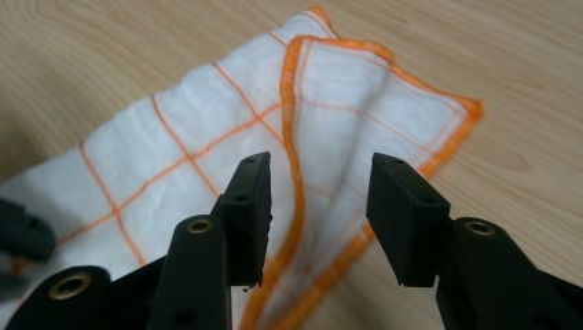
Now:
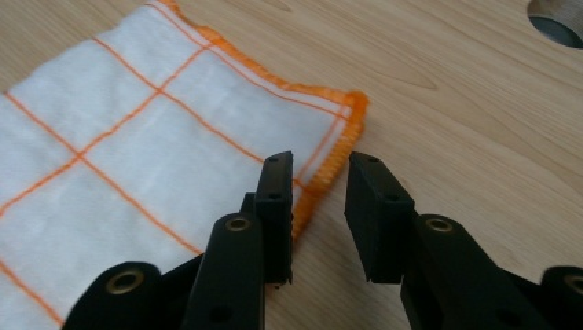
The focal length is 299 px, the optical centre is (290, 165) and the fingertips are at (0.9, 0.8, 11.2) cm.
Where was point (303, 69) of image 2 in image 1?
[421, 65]
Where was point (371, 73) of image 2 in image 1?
[482, 73]
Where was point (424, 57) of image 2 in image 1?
[528, 62]
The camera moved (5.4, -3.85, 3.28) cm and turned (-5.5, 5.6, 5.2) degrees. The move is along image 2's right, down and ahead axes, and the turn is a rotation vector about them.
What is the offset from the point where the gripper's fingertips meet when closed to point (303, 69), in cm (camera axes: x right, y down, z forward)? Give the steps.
In image 1: (421, 65)
Lens distortion: small
Corrected for the turn = (421, 65) rotated by (5.5, -5.6, -5.2) degrees = (381, 26)
Shift in x = 381 - 303 = 78 px
Pixels from centre = 381 - 290 = 91 px
Depth = (focal length · move right - pixels from centre · move ahead) / shift = (299 · 5.4 - 91 · 3.28) / 78 = (1614.6 - 298.48) / 78 = 1316.12 / 78 = 16.9 cm
Right of the camera = (x - centre x) · depth / focal length = (303 - 290) · 16.9 / 299 = 0.7 cm
Down from the camera = (y - centre y) · depth / focal length = (69 - 165) · 16.9 / 299 = -5.4 cm
From the fingertips = (right, down, depth) - fingertips = (0.7, -5.4, 16.9) - (0.9, 0.8, 11.2) = (-0.2, -6.2, 5.7) cm
Would the fingertips close on that exact spot? no
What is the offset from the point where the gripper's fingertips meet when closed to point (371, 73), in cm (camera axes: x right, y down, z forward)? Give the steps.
In image 1: (482, 73)
Lens distortion: small
Corrected for the turn = (482, 73) rotated by (5.5, -5.6, -5.2) degrees = (439, 31)
Shift in x = 439 - 371 = 68 px
Pixels from centre = 439 - 290 = 149 px
Depth = (focal length · move right - pixels from centre · move ahead) / shift = (299 · 5.4 - 149 · 3.28) / 68 = (1614.6 - 488.72) / 68 = 1125.88 / 68 = 16.6 cm
Right of the camera = (x - centre x) · depth / focal length = (371 - 290) · 16.6 / 299 = 4.5 cm
Down from the camera = (y - centre y) · depth / focal length = (73 - 165) · 16.6 / 299 = -5.1 cm
From the fingertips = (right, down, depth) - fingertips = (4.5, -5.1, 16.6) - (0.9, 0.8, 11.2) = (3.6, -5.9, 5.4) cm
Would the fingertips close on that exact spot? no
